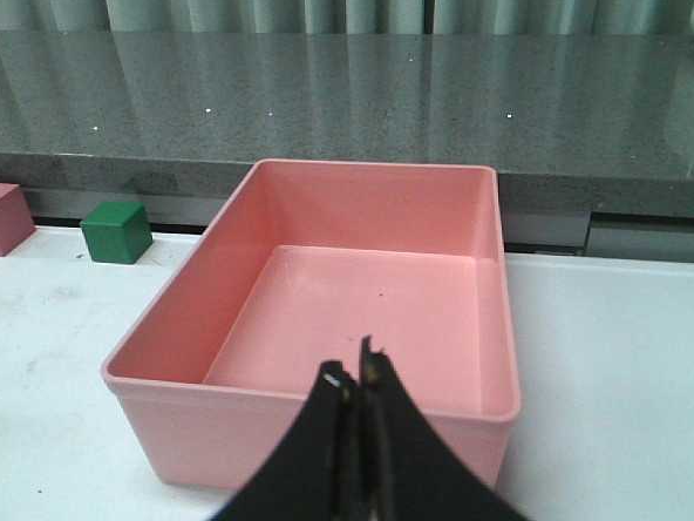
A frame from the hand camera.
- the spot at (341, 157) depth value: 61.1 cm
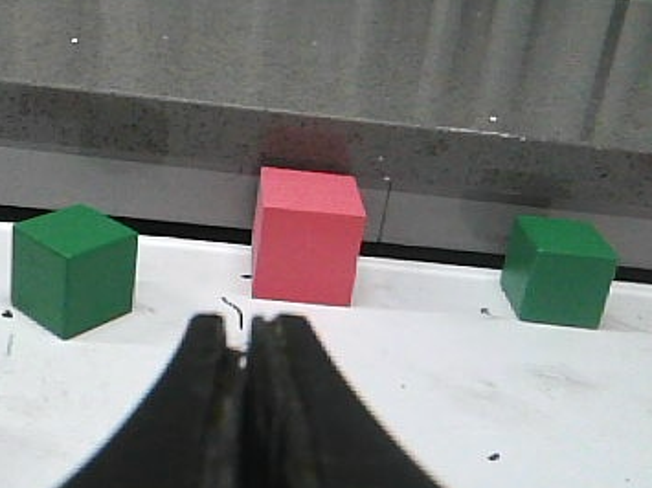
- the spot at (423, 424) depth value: 44.9 cm
